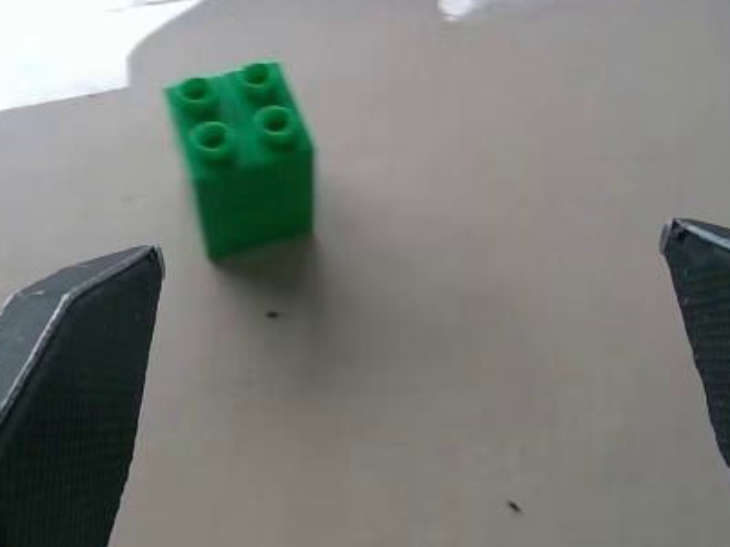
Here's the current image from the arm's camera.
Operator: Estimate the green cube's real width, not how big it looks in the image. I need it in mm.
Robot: I'd say 26 mm.
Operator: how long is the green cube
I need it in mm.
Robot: I'd put the green cube at 41 mm.
